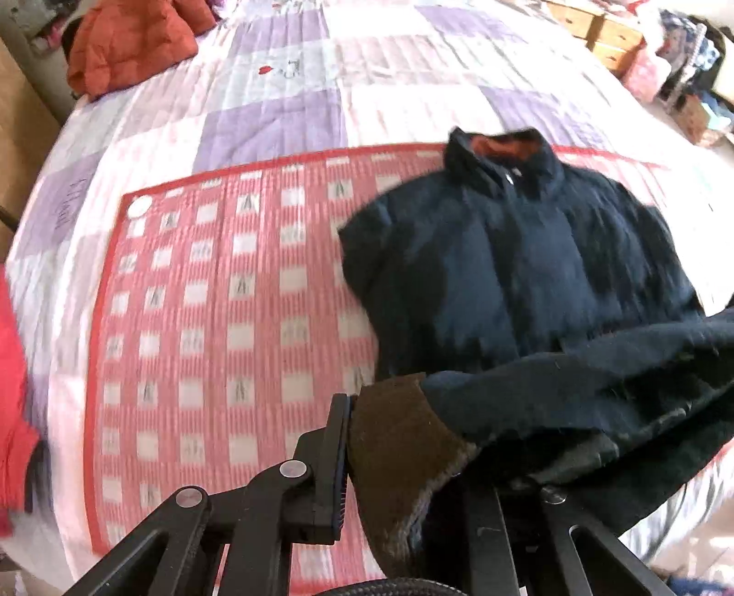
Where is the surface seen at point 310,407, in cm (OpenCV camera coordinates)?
(-6.3, 12.1, 32.0)

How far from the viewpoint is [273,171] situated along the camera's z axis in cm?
44.6

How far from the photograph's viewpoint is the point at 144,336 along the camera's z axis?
1.141ft

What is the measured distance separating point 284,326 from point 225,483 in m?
0.225

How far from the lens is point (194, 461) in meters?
0.290

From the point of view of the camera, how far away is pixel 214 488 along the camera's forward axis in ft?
0.917

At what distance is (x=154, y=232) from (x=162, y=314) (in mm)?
171

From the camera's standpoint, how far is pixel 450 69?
1.763 ft

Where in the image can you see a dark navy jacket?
(518, 274)

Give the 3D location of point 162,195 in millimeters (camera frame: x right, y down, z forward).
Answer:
(-401, -218, 438)

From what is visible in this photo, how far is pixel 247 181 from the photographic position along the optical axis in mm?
440

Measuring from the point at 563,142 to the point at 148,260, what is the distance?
89.1 centimetres

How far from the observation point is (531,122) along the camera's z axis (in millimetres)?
495

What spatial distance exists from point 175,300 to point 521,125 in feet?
2.547

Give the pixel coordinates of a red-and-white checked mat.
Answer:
(220, 298)

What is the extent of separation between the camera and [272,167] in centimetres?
44.9
